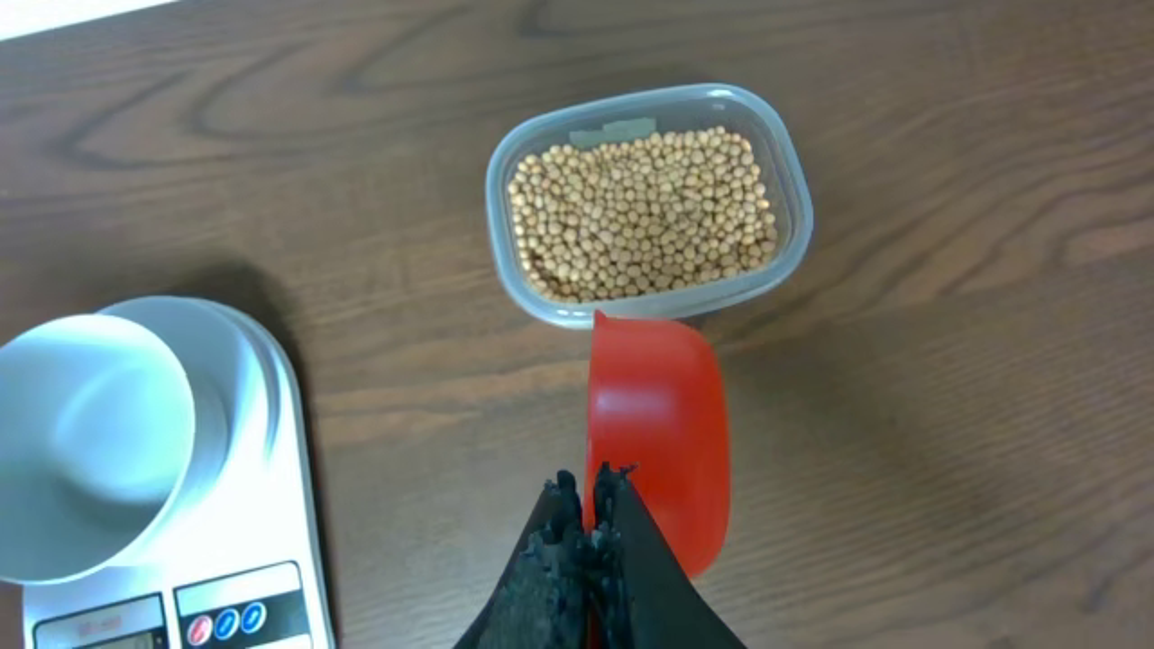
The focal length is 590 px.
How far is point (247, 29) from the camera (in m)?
0.418
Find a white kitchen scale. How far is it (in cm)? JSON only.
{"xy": [219, 588], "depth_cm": 30.4}
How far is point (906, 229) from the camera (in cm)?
35.9
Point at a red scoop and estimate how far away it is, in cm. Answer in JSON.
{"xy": [659, 429], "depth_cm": 10.7}
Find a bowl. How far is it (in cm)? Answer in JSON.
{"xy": [707, 105], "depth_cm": 31.4}
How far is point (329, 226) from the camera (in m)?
0.376
